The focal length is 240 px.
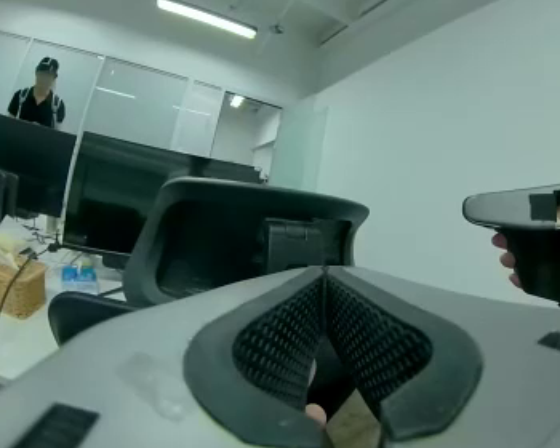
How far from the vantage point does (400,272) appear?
1458 millimetres

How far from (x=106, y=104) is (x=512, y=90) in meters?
3.356

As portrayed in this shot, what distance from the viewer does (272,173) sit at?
2.746m

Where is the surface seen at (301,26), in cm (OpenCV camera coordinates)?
(21.8, -255.0, 244.3)

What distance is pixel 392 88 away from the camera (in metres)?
1.501

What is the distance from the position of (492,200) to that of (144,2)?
3.396 metres

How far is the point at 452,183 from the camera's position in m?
1.154

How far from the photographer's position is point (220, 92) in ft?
8.001

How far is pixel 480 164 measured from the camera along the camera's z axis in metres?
0.996

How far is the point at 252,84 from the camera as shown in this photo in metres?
2.533

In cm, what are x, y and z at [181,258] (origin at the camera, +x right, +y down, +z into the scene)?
(-11.2, 4.2, 28.1)

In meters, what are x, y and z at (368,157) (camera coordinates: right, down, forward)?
(0.683, -0.491, 1.724)

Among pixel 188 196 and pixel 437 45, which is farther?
pixel 437 45

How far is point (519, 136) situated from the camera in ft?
2.609

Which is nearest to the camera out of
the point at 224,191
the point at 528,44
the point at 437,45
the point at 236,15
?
the point at 224,191

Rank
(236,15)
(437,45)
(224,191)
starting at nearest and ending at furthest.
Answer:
(224,191), (437,45), (236,15)

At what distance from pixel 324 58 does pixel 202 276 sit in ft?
10.718

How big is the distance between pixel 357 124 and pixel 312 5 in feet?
4.820

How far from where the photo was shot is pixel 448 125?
3.741ft

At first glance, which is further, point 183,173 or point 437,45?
point 437,45

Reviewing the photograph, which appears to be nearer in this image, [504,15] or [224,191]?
[224,191]

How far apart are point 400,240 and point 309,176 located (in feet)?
3.895

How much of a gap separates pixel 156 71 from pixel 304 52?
1.916 meters
